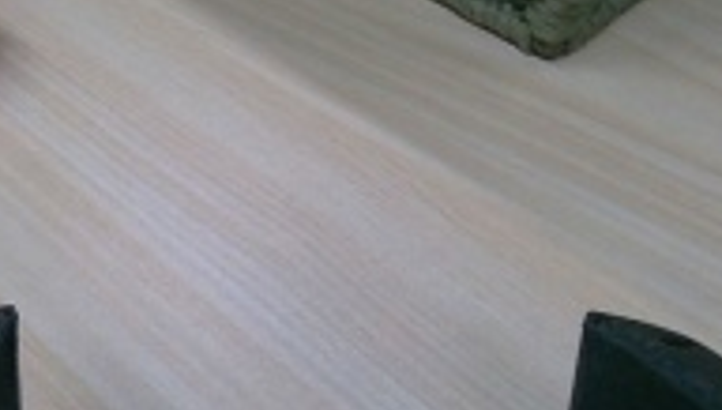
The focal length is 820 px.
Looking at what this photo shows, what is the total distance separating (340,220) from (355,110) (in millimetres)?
31

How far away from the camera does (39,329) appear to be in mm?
143

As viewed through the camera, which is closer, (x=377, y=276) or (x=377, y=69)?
(x=377, y=276)

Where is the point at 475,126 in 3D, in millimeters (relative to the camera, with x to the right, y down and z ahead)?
(23, -16, 184)

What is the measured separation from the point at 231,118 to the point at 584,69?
79mm

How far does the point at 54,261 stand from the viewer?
0.154m

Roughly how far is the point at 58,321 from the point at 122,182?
0.117ft

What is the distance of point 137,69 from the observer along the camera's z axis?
7.53 inches

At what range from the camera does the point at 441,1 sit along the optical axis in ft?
0.687

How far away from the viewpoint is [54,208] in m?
0.162

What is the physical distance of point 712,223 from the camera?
0.170m

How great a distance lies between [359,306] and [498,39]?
8.3 centimetres

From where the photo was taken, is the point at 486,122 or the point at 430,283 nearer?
the point at 430,283

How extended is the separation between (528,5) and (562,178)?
42 mm

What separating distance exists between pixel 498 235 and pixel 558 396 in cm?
3.5

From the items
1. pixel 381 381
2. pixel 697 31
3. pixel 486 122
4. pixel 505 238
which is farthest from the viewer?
pixel 697 31

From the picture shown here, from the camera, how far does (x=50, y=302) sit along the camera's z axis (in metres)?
0.147

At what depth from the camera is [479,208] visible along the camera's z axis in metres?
0.169

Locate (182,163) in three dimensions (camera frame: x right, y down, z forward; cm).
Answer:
(-3.8, -0.9, 17.2)

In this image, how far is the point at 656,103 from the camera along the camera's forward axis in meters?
0.191

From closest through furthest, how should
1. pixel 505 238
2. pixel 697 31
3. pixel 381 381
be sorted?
pixel 381 381 < pixel 505 238 < pixel 697 31

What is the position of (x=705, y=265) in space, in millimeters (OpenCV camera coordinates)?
(62, 12, 163)
